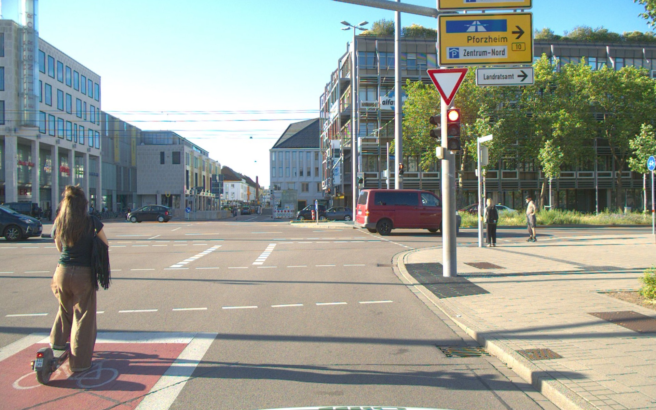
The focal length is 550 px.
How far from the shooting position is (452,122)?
6014 cm

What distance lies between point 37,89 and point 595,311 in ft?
219

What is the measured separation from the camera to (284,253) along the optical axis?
16.4 meters

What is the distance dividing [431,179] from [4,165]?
50473 millimetres

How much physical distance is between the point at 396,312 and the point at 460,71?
219 inches

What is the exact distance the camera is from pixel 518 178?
68.2 m

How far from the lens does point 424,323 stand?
7.07 m

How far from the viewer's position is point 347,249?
17.7m

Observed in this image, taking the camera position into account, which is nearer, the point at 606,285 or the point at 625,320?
the point at 625,320

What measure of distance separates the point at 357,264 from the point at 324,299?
470cm

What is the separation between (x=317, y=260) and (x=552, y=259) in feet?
19.3

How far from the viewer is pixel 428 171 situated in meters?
66.7

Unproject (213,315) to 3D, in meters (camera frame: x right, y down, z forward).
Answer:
(-1.61, 1.45, 7.41)

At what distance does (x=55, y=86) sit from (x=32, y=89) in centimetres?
975

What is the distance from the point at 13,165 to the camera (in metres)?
60.2

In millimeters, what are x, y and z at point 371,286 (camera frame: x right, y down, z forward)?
(687, 1458, 9919)

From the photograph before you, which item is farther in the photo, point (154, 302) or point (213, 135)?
point (213, 135)

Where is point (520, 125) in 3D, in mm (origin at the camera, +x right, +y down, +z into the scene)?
(19165, -7438, 56614)

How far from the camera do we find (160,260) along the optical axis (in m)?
14.1

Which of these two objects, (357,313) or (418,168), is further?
(418,168)

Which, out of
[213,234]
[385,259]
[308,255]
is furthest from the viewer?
[213,234]

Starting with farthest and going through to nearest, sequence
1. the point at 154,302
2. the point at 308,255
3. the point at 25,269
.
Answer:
1. the point at 308,255
2. the point at 25,269
3. the point at 154,302

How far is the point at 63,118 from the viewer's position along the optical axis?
72.5m
